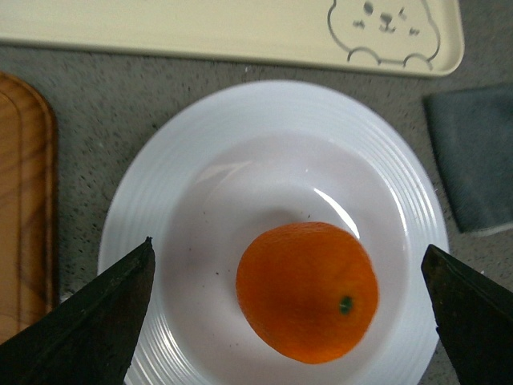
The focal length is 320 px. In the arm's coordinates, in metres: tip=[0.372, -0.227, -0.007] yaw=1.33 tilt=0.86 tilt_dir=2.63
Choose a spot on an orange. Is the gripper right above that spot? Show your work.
Orange: pixel (307, 284)
Going straight down, the gripper lands at: (232, 269)
Gap right in the picture ≈ 0.024 m
Gap up in the picture ≈ -0.007 m
Picture right, in the arm's axes = (cos(yaw), sin(yaw)) = (cos(1.33), sin(1.33)) = (0.238, 0.971)
Picture up, in the arm's axes = (-sin(yaw), cos(yaw)) = (-0.971, 0.238)
Move = gap right × picture right + gap up × picture up = 0.024 × (0.238, 0.971) + (-0.007) × (-0.971, 0.238) = (0.013, 0.022) m
Target = tip + move = (0.372, -0.227) + (0.013, 0.022) = (0.385, -0.205) m
Length of the move = √(0.013² + 0.022²) = 0.026 m
Lined up (within 0.02 m)? 0.026 ≥ 0.02, so no
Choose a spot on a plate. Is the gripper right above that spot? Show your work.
Plate: pixel (262, 156)
Going straight down, the gripper lands at: (232, 269)
Gap right in the picture ≈ 0.020 m
Gap up in the picture ≈ 0.071 m
Picture right, in the arm's axes = (cos(yaw), sin(yaw)) = (cos(1.33), sin(1.33)) = (0.238, 0.971)
Picture up, in the arm's axes = (-sin(yaw), cos(yaw)) = (-0.971, 0.238)
Move = gap right × picture right + gap up × picture up = 0.020 × (0.238, 0.971) + 0.071 × (-0.971, 0.238) = (-0.064, 0.036) m
Target = tip + move = (0.372, -0.227) + (-0.064, 0.036) = (0.308, -0.191) m
Length of the move = √((-0.064)² + 0.036²) = 0.073 m
Lined up (within 0.02 m)? 0.073 ≥ 0.02, so no
